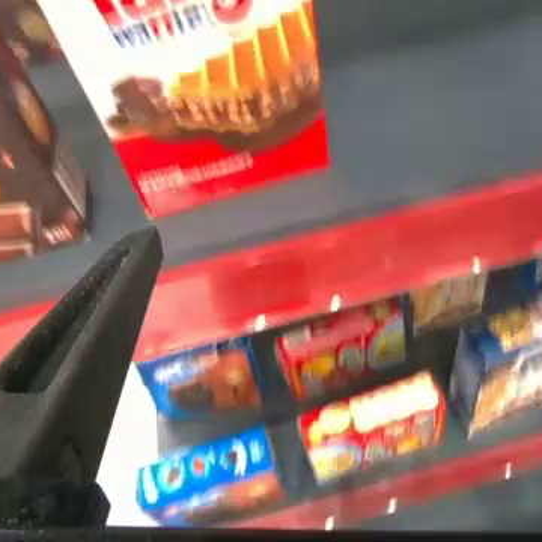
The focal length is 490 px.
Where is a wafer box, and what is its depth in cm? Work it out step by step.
Position in the image: (214, 91)
Endpoints: (102, 109), (322, 93)
Span in pixels = sqrt((322 - 102)**2 + (109 - 93)**2) = 221 px
True span ~ 10.9 cm
Depth = focal length * true span / span in pixels = 490 * 10.9 / 221 = 24.2 cm
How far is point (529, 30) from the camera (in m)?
0.371
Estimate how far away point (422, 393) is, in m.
0.533
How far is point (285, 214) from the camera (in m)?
0.271
